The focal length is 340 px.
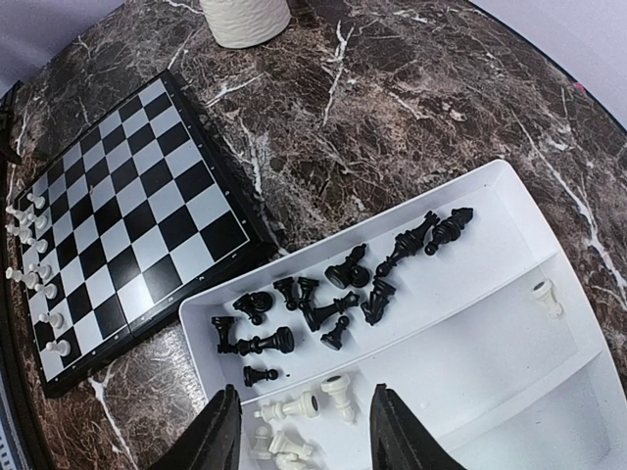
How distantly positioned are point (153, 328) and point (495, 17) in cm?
52.2

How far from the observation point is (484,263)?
0.227 meters

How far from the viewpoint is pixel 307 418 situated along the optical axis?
0.700 feet

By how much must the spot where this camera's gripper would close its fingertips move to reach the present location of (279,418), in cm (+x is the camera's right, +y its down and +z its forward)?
(-1.8, 7.7, 11.9)

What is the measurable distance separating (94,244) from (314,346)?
22.8cm

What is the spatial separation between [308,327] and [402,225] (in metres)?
0.100

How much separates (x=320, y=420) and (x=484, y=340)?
0.130 m

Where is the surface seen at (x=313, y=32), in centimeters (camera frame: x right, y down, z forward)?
(1.1, -24.1, 35.0)

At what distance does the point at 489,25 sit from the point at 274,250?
37.1cm

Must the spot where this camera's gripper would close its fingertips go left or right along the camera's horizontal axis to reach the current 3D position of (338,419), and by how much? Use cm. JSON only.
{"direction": "right", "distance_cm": 2.3}

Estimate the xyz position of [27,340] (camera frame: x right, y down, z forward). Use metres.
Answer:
(-0.317, 0.120, 0.282)

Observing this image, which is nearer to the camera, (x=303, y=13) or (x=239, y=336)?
(x=239, y=336)

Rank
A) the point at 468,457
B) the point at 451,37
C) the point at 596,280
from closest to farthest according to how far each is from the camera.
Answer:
the point at 468,457, the point at 596,280, the point at 451,37

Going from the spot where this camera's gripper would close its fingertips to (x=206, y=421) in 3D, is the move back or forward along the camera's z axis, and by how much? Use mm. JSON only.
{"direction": "back", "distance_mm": 21}

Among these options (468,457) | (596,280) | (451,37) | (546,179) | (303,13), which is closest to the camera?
(468,457)

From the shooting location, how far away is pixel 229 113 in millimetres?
326

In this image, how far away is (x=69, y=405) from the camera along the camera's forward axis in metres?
0.248

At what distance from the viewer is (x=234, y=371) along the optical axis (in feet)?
0.765

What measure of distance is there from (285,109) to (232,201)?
113 millimetres

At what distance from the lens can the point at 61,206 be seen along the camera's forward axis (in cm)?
31.2

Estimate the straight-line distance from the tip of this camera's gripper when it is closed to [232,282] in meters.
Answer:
0.139

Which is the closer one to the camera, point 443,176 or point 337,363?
point 337,363

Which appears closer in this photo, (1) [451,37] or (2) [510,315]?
(2) [510,315]

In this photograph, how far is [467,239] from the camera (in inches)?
9.28

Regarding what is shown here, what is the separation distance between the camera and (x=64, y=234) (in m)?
0.296

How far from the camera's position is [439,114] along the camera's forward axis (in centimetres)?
28.1

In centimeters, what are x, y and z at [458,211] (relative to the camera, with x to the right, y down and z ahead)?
(11.8, -1.9, 23.8)
